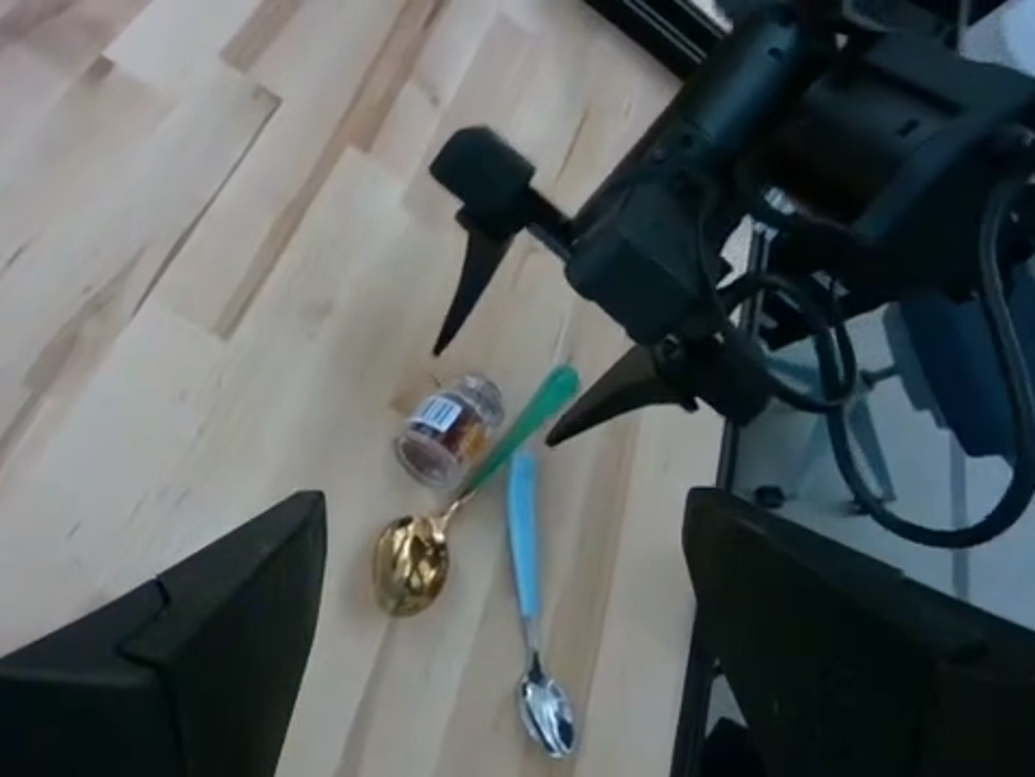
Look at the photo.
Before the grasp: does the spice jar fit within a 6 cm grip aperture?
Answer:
yes
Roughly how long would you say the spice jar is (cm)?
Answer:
about 6.5 cm
